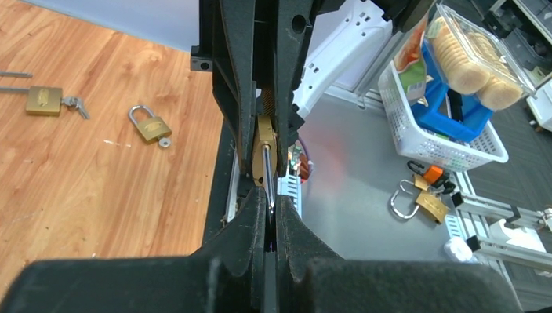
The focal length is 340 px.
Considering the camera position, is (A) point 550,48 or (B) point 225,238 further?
(A) point 550,48

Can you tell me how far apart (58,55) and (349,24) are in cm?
52.6

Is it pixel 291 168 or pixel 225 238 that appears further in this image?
pixel 291 168

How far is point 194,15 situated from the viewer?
0.76m

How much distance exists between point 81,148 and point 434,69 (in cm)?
74.1

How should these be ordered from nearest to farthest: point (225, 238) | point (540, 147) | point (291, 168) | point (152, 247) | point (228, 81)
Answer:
point (225, 238) < point (228, 81) < point (152, 247) < point (291, 168) < point (540, 147)

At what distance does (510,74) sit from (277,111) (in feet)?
2.54

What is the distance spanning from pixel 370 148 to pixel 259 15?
0.65 metres

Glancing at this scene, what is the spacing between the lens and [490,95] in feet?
2.43

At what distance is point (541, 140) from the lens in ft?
10.31

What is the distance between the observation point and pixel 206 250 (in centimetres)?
8.2

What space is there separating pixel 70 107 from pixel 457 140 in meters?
0.82

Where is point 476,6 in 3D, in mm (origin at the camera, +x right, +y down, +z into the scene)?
(2830, -2117, 4768)

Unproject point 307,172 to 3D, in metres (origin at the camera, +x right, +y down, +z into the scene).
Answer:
(0.061, 0.031, 0.661)

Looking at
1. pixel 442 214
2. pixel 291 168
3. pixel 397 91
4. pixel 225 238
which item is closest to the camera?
pixel 225 238

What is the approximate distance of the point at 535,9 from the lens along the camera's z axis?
398.9 centimetres

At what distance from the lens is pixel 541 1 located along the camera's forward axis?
3.94m

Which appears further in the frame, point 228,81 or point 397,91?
point 397,91

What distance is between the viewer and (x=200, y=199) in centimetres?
54.7

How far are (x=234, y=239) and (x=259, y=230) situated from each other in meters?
0.01

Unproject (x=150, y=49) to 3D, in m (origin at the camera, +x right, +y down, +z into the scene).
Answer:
(-0.267, -0.227, 0.716)

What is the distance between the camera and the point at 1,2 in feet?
2.11

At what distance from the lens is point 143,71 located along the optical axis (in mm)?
670
